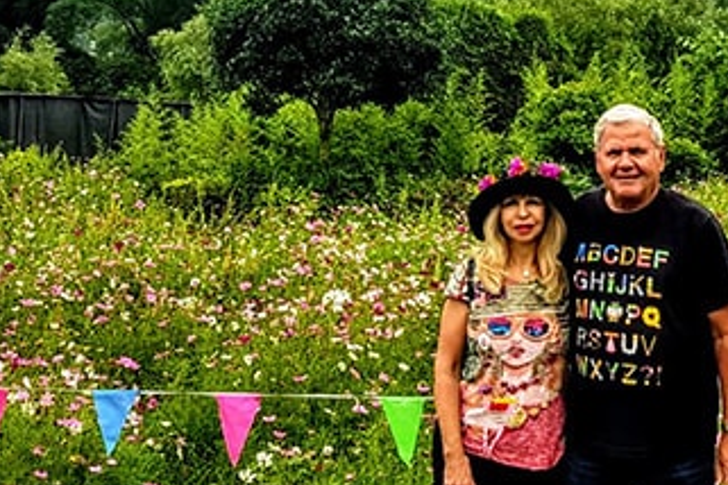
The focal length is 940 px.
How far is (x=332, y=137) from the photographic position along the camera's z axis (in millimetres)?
11577

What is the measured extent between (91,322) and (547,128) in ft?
28.1

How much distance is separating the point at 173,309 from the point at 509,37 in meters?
16.2

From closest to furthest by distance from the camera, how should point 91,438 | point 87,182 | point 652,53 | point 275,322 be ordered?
point 91,438, point 275,322, point 87,182, point 652,53

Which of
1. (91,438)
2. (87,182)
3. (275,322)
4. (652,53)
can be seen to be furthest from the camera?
(652,53)

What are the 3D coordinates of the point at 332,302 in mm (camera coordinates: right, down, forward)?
(-154, 319, 5470)

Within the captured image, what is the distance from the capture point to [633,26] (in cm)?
2676

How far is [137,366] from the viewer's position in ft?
15.8

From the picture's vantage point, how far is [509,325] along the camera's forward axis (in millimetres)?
2315

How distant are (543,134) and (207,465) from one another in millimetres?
9429

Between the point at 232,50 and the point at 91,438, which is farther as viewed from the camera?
the point at 232,50

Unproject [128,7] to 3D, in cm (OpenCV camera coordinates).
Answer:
(-885, -909, 3765)

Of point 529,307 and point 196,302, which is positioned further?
point 196,302

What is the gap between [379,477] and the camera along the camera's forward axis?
384 centimetres

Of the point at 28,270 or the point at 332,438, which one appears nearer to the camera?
the point at 332,438

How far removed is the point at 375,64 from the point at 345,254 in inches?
222

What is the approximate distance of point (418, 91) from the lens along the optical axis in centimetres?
1238

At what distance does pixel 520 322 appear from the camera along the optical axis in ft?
7.57

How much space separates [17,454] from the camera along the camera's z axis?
12.9 ft

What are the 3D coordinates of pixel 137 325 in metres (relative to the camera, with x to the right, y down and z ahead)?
(-1.19, 0.42, 5.59)

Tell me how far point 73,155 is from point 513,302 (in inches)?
682

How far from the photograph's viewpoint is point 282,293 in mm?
6095

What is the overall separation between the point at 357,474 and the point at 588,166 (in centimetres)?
914
